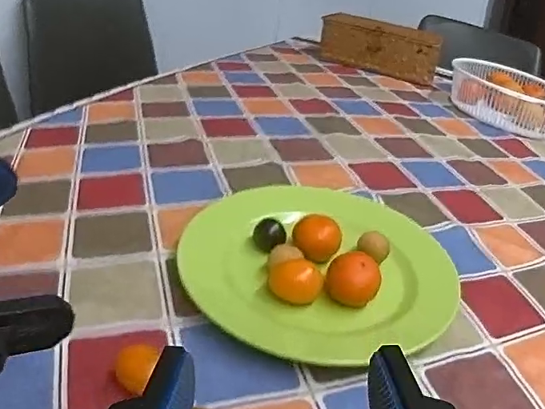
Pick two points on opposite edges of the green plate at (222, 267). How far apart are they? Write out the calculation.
True size ~ 21.2 cm
Edges: (178, 246), (457, 306)
Size in pixels = sqrt((457 - 178)**2 + (306 - 246)**2) = 285 px
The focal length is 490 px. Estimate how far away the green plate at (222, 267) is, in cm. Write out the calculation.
Depth = focal length * true size / size in pixels = 490 * 21.2 / 285 = 36.4 cm
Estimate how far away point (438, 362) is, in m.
0.32
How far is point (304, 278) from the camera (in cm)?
33.8
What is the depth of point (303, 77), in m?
0.88
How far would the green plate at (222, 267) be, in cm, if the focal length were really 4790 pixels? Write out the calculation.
Depth = focal length * true size / size in pixels = 4790 * 21.2 / 285 = 356.3 cm
